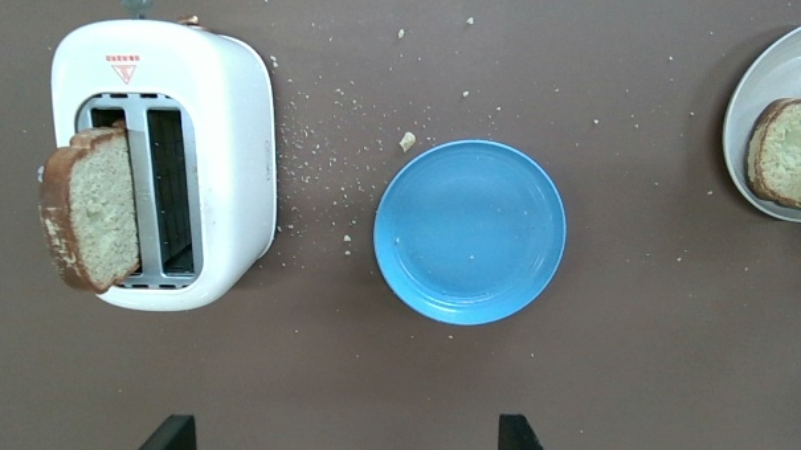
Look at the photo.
Q1. Say someone nudges the white toaster straight away from the middle of the picture. Would it slide right or left?
A1. left

Q2. If this photo were flipped vertically, which side would the white toaster be on, right or left?
A2. left

